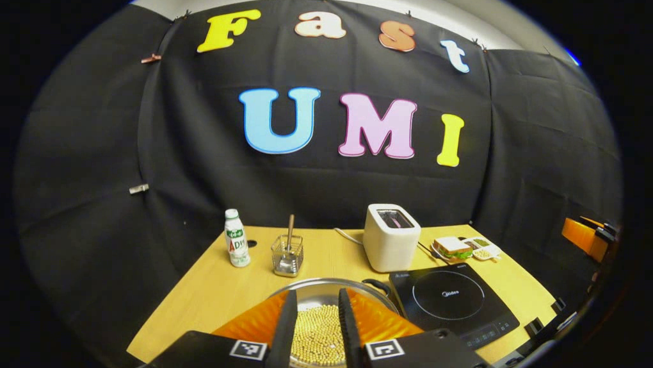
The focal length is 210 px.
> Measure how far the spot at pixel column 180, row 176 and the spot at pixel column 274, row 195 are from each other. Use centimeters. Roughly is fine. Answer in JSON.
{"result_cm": 45}
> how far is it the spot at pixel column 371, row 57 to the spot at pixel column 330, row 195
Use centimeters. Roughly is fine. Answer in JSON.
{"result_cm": 74}
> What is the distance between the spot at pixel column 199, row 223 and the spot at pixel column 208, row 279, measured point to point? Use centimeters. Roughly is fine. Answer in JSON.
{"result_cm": 44}
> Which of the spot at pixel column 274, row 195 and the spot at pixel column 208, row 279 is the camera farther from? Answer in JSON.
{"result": "spot at pixel column 274, row 195"}
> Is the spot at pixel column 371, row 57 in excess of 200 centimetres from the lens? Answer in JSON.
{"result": false}
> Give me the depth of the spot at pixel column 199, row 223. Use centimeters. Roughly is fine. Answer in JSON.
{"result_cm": 80}
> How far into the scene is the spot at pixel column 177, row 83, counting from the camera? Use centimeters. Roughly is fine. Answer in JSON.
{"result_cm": 65}
